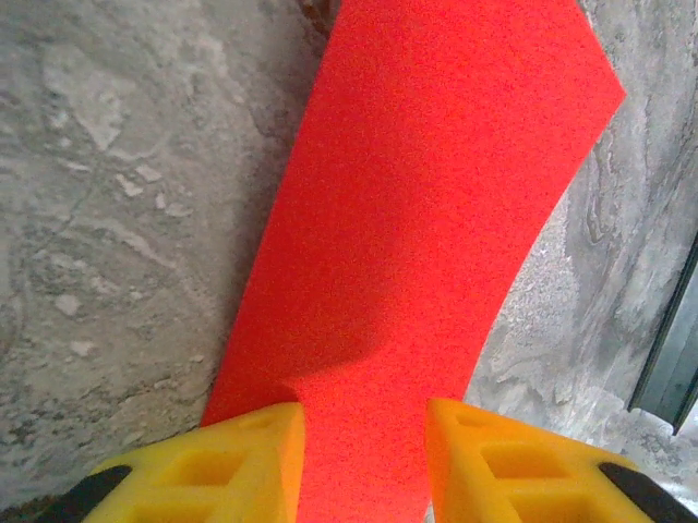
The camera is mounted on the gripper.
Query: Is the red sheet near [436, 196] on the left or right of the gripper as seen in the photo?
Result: right
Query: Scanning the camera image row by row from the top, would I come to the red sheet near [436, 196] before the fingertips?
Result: yes
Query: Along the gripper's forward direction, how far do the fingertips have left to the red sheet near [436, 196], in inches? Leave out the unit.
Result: 1.0
